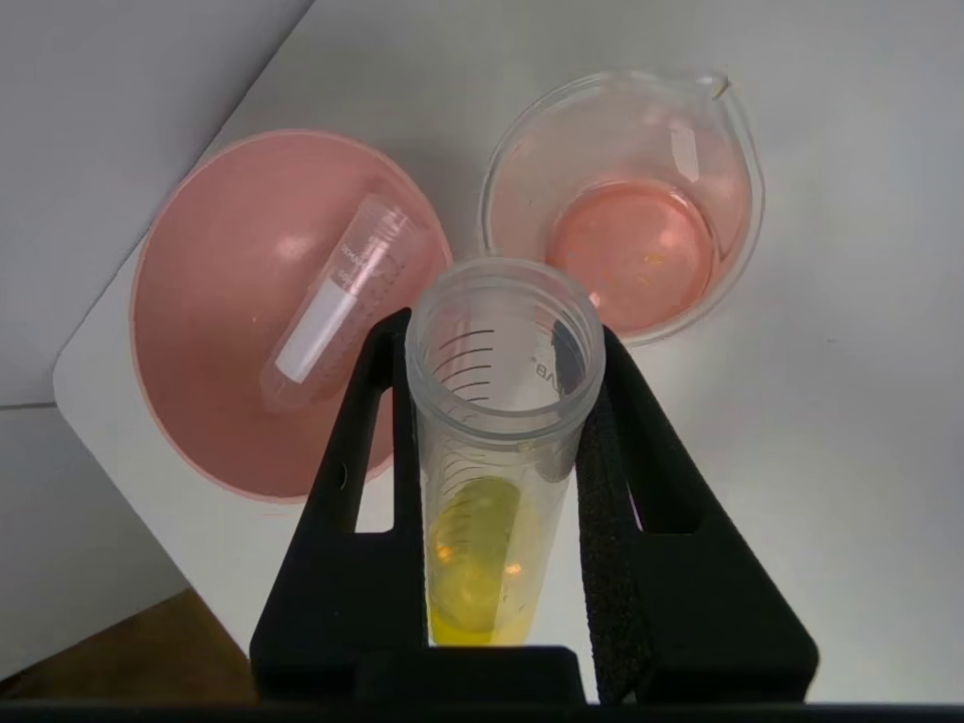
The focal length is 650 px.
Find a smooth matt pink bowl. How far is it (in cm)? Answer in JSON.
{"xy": [258, 214], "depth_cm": 30.1}
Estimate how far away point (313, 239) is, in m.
0.32
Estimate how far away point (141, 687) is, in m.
1.34
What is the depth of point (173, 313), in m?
0.30
